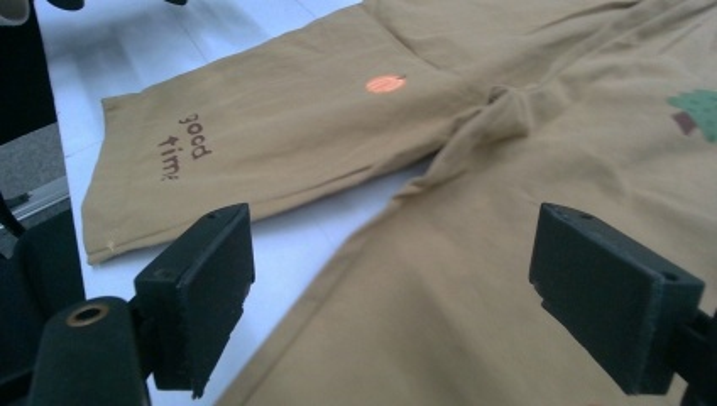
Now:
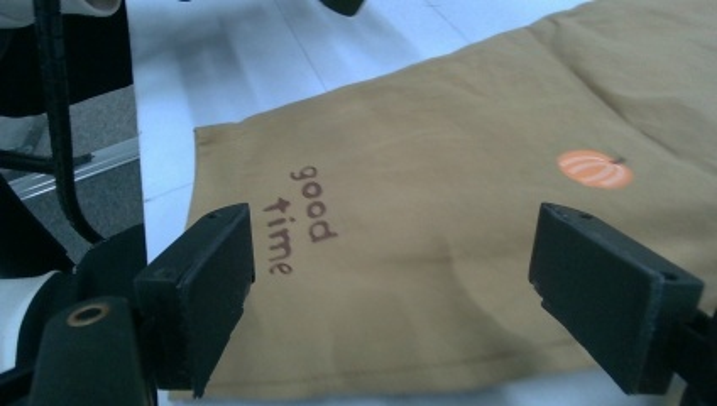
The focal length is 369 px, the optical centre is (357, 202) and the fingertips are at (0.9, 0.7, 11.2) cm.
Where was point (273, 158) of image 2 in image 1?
[166, 112]
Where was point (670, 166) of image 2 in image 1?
[431, 75]
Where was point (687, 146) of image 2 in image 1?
[444, 62]
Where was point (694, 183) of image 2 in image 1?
[440, 81]
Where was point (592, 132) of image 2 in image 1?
[392, 64]
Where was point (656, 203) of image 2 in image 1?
[416, 95]
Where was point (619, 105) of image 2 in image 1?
[412, 46]
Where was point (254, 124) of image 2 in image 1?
[150, 92]
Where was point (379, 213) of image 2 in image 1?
[242, 134]
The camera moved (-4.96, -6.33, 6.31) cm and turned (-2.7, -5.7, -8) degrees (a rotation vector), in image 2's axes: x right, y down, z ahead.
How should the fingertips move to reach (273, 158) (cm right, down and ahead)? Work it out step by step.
In image 1: (166, 112)
Lens distortion: small
Without the rotation = (166, 112) rotated by (2.7, 5.7, 8) degrees = (223, 75)
Shift in y = 75 − 158 = -83 px
Pixels from centre = 75 − 202 = -127 px
Depth = (focal length × move down − pixels from centre × move ahead) / shift = (369 × (-6.33) − (-127) × 6.31) / (-83) = (-2335.77 − (-801.37)) / (-83) = -1534.4 / (-83) = 18.5 cm
Right of the camera = (x − centre x) × depth / focal length = (273 − 357) × 18.5 / 369 = -4.2 cm
Down from the camera = (y − centre y) × depth / focal length = (158 − 202) × 18.5 / 369 = -2.2 cm
Offset = (right, down, depth) − fingertips = (-4.2, -2.2, 18.5) − (0.9, 0.7, 11.2) = (-5.1, -2.9, 7.3) cm
If I closed now, would that point be between the fingertips? no
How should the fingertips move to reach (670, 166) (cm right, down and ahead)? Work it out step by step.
In image 1: (431, 75)
Lens distortion: small
Without the rotation = (431, 75) rotated by (2.7, 5.7, 8) degrees = (491, 66)
Shift in x = 491 − 670 = -179 px
Pixels from centre = 491 − 357 = 134 px
Depth = (focal length × move right − pixels from centre × move ahead) / shift = (369 × (-4.96) − 134 × 6.31) / (-179) = (-1830.24 − 845.54) / (-179) = -2675.78 / (-179) = 14.9 cm
Right of the camera ≈ 12.8 cm
Down from the camera ≈ -1.5 cm
Offset = (right, down, depth) − fingertips = (12.8, -1.5, 14.9) − (0.9, 0.7, 11.2) = (11.9, -2.2, 3.7) cm
If I closed now, would that point be between the fingertips? no
